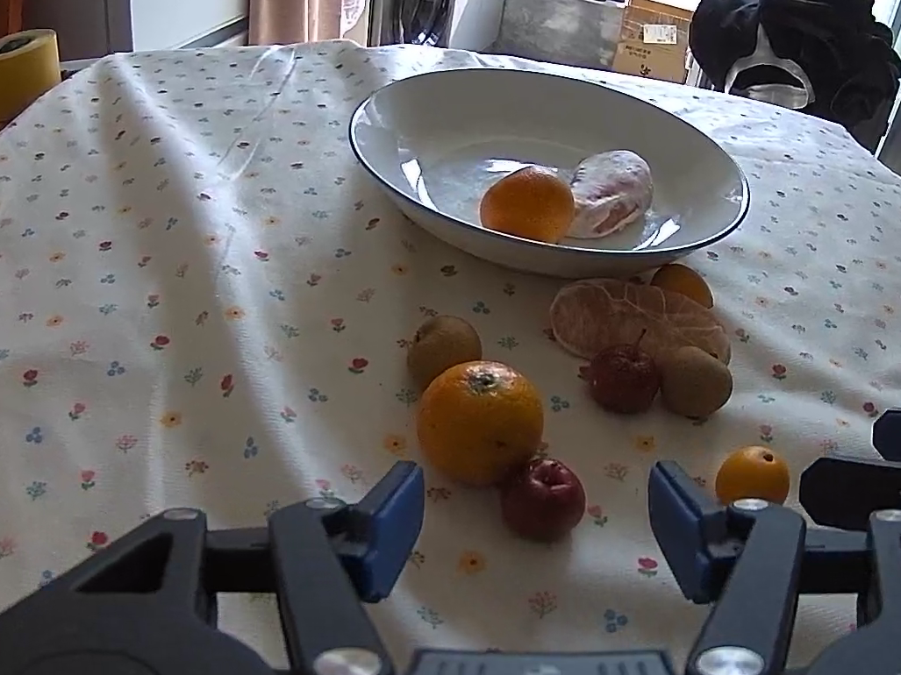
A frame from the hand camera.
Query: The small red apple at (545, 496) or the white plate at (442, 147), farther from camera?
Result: white plate
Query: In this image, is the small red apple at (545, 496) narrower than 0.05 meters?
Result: yes
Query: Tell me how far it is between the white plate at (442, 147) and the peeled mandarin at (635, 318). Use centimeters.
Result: 16.5
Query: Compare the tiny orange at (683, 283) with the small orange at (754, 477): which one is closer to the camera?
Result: small orange
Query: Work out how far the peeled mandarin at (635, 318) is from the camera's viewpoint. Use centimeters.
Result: 25.8
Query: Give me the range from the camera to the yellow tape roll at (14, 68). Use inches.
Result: 13.2
